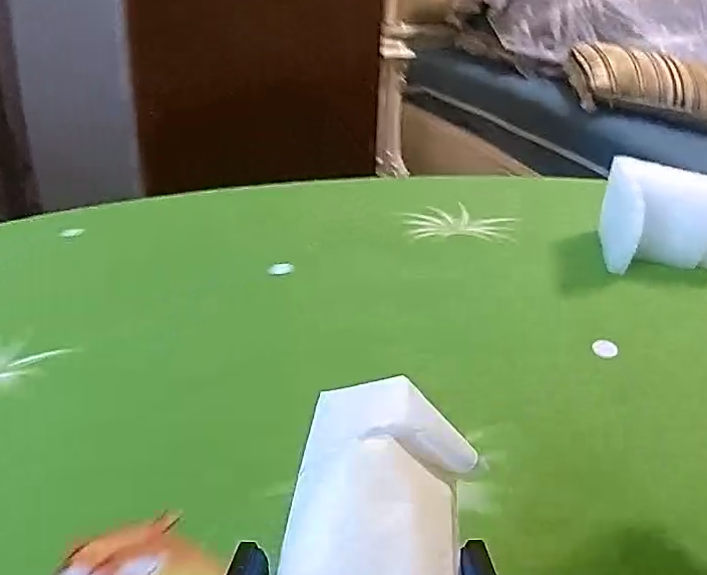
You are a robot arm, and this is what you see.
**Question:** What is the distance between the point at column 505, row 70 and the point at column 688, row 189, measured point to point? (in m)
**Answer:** about 1.34 meters

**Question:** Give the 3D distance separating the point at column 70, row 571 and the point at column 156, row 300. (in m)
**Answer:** about 0.15 meters

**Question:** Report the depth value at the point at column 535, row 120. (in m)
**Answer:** about 1.34 meters

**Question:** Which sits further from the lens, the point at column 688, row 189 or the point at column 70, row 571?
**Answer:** the point at column 688, row 189

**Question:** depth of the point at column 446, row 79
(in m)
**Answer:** about 1.64 meters

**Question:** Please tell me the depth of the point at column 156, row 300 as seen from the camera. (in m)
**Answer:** about 0.29 meters

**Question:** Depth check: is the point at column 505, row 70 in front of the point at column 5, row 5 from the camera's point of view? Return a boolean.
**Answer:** false

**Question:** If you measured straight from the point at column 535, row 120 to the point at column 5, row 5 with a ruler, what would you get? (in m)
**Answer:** about 1.29 meters

